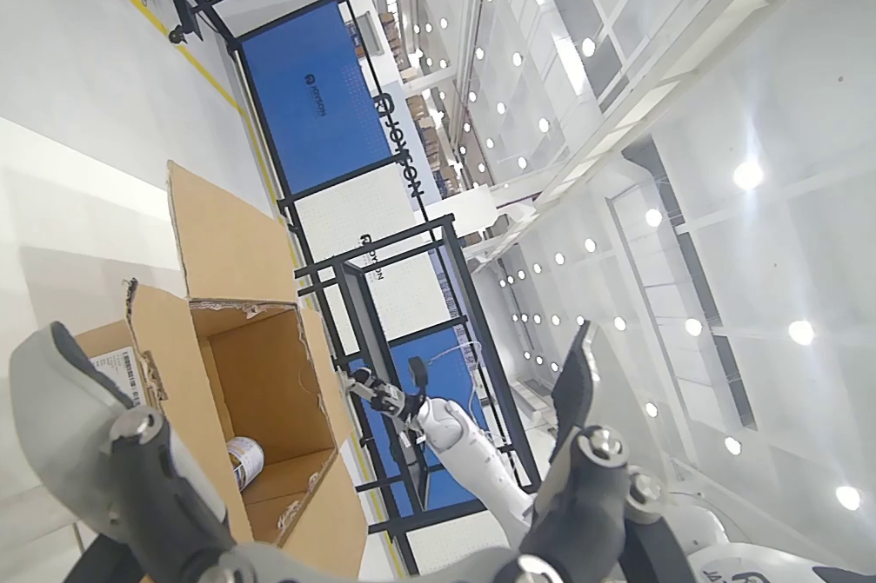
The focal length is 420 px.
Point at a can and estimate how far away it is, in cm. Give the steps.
Pixel: (246, 460)
Edges: (241, 436), (253, 480)
Span in pixels = √((253 − 241)² + (480 − 436)²) = 46 px
Real span ≈ 5.8 cm
Distance from the camera = focal length × real span / span in pixels = 420 × 5.8 / 46 = 53.0 cm
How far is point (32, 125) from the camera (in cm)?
126.2
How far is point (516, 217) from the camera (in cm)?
572.2
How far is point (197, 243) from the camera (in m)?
0.366
